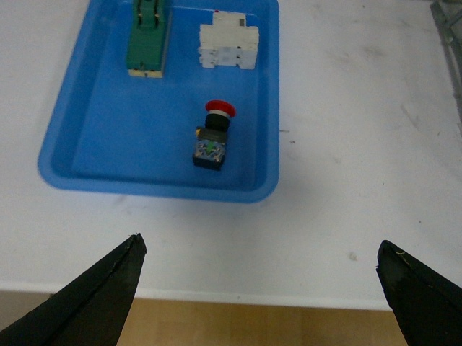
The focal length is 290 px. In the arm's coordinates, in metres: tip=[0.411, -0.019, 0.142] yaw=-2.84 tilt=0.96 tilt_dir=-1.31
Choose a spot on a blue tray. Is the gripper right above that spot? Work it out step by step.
Blue tray: at (94, 144)
Spot straight below the gripper: (221, 287)
Gap right in the image ≈ -0.161 m
Gap up in the image ≈ 0.160 m
Image right, in the arm's axes = (cos(yaw), sin(yaw)) = (cos(-2.84), sin(-2.84)) = (-0.955, -0.297)
Image up, in the arm's axes = (-sin(yaw), cos(yaw)) = (0.297, -0.955)
Move = gap right × image right + gap up × image up = -0.161 × (-0.955, -0.297) + 0.160 × (0.297, -0.955) = (0.201, -0.105) m
Goal = tip + move = (0.411, -0.019) + (0.201, -0.105) = (0.612, -0.124) m
Distance to move = √(0.201² + (-0.105)²) = 0.227 m
Lined up (within 0.02 m)? 0.227 ≥ 0.02, so no
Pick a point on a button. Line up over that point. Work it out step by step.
Button: at (213, 136)
Spot straight below the gripper: (221, 287)
Gap right in the image ≈ -0.016 m
Gap up in the image ≈ 0.157 m
Image right, in the arm's axes = (cos(yaw), sin(yaw)) = (cos(-2.84), sin(-2.84)) = (-0.955, -0.297)
Image up, in the arm's axes = (-sin(yaw), cos(yaw)) = (0.297, -0.955)
Move = gap right × image right + gap up × image up = -0.016 × (-0.955, -0.297) + 0.157 × (0.297, -0.955) = (0.062, -0.145) m
Goal = tip + move = (0.411, -0.019) + (0.062, -0.145) = (0.473, -0.164) m
Distance to move = √(0.062² + (-0.145)²) = 0.158 m
Lined up already (within 0.02 m)? 0.158 ≥ 0.02, so no
